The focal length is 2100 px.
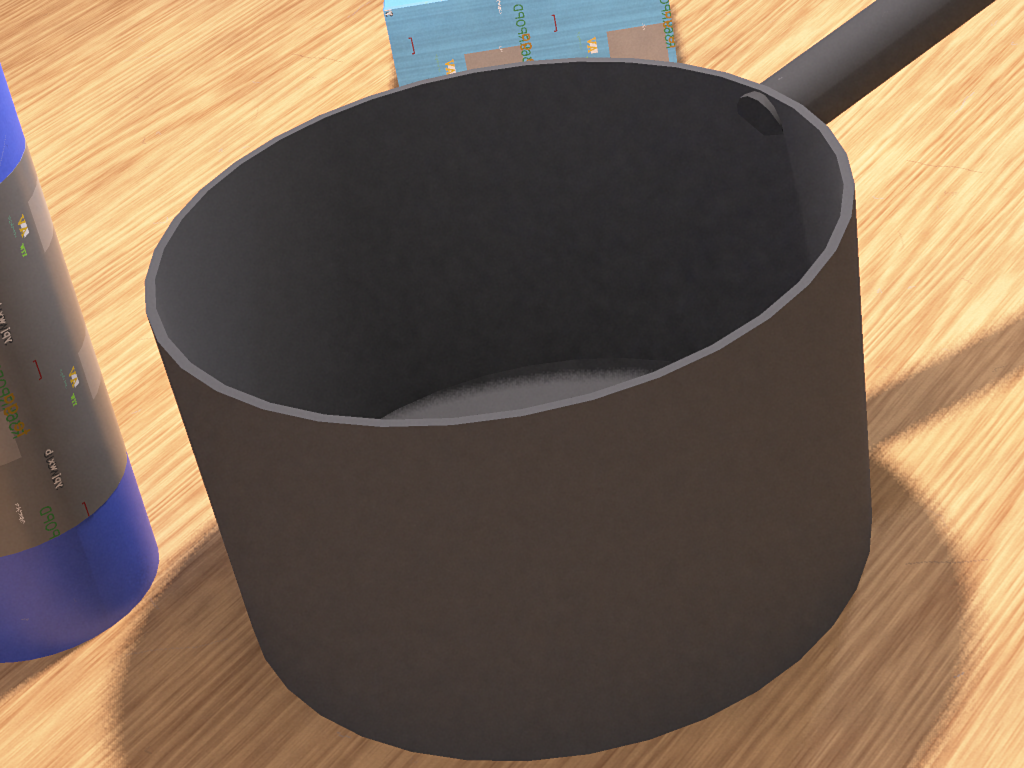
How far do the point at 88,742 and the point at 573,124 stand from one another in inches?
9.65

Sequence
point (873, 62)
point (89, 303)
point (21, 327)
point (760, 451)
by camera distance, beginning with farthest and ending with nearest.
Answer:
1. point (89, 303)
2. point (873, 62)
3. point (21, 327)
4. point (760, 451)

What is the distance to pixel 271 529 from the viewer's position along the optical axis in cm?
55.8

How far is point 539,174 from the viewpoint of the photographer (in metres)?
0.69

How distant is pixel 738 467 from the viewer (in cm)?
53.7

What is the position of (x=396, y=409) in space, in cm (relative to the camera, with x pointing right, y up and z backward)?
(-4.0, -0.9, -71.8)

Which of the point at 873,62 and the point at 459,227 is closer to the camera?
the point at 873,62

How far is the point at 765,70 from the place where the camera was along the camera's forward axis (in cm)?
89.6

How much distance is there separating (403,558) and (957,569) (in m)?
0.17

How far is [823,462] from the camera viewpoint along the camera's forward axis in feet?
1.86

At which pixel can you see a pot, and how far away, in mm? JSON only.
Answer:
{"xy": [522, 298], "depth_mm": 714}

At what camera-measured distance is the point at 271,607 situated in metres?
0.59

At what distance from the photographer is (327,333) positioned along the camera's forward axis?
68.8 centimetres

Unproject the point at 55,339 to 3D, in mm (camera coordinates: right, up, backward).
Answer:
(-132, 13, -607)

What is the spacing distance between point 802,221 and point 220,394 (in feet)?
0.64

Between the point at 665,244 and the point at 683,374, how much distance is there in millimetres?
182

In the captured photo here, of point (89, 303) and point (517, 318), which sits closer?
point (517, 318)

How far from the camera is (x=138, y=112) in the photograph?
3.167 ft
